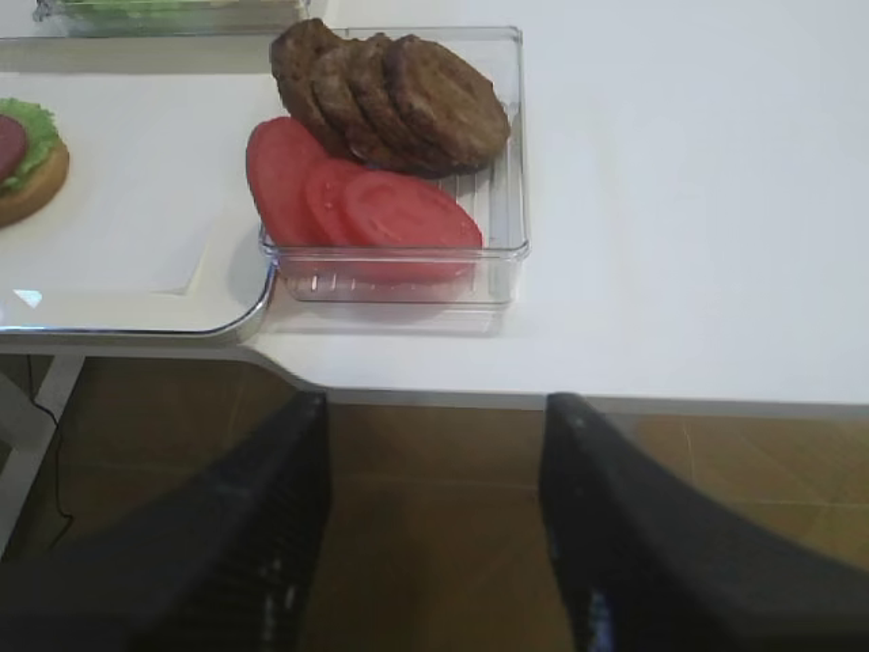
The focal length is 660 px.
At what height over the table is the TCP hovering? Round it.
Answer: 7 in
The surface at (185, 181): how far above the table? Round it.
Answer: 0 in
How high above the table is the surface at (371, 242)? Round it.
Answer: 2 in
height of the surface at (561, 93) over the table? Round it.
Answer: 0 in
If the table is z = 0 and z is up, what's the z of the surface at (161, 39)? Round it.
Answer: 1 in
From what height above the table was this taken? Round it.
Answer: 11 in
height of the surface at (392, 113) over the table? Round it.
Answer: 2 in
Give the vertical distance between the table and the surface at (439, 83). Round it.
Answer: 2 in
